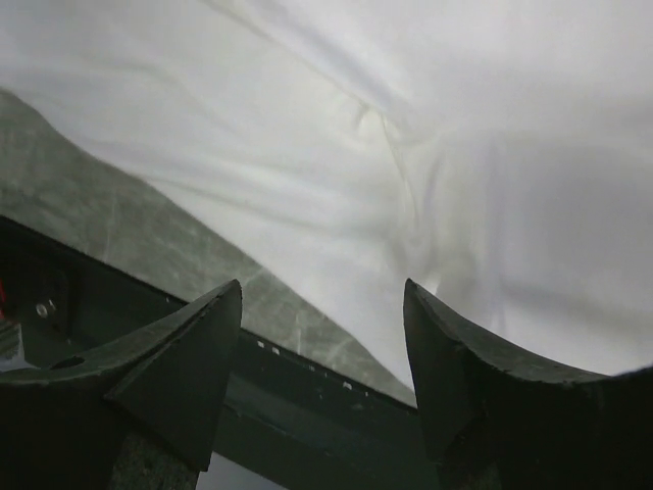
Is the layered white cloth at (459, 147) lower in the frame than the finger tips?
No.
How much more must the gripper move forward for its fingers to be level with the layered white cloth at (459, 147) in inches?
~3.0 inches.
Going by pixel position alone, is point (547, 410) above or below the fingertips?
Below.
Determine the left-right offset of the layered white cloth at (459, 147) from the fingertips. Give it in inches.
Right by 2.5 inches.
